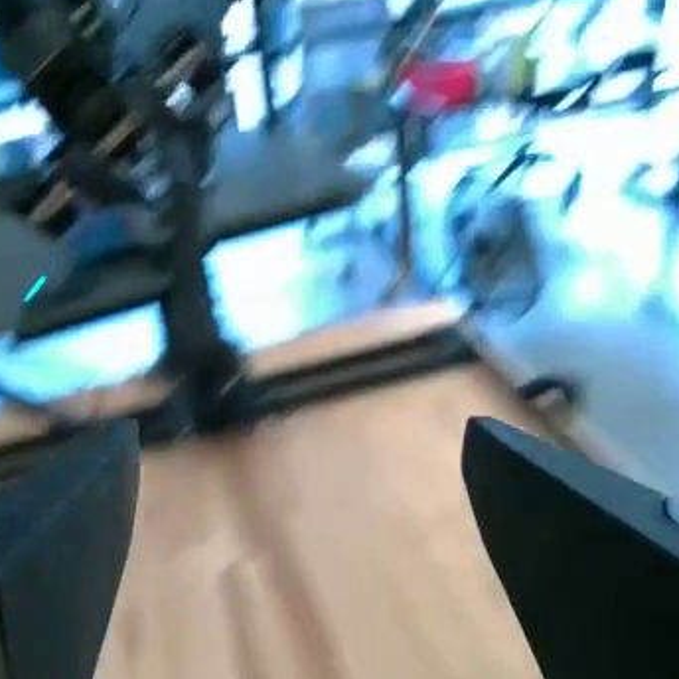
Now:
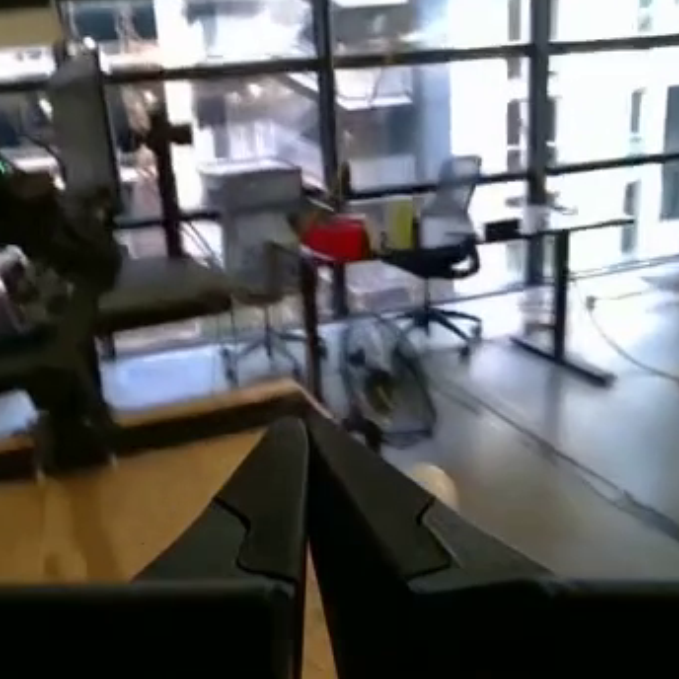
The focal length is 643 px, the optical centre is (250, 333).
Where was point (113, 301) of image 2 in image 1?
[226, 204]
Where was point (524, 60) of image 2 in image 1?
out of view
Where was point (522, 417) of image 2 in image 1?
[638, 278]
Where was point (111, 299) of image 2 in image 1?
[223, 201]
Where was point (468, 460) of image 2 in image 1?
[581, 333]
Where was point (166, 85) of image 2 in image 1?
out of view
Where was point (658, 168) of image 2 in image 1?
out of view
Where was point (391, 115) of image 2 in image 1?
out of view
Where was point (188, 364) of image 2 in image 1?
hidden
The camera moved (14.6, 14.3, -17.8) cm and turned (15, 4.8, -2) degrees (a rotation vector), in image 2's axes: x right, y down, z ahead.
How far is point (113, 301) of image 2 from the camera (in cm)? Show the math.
In image 1: (226, 204)
Lens distortion: small
Without the rotation = (226, 204) rotated by (-15, -4.8, 2) degrees = (174, 372)
Parallax in y = 372 - 301 = 71 px
Pixels from centre = 372 - 333 = 39 px
Depth = (focal length * move down - pixels from centre * move ahead) / parallax = (643 * 14.3 - 39 * (-17.8)) / 71 = (9194.9 - (-694.2)) / 71 = 9889.1 / 71 = 139.3 cm
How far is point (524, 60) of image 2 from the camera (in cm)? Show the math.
In image 1: out of view, so can't triangulate
Estimated depth: about 447.0 cm
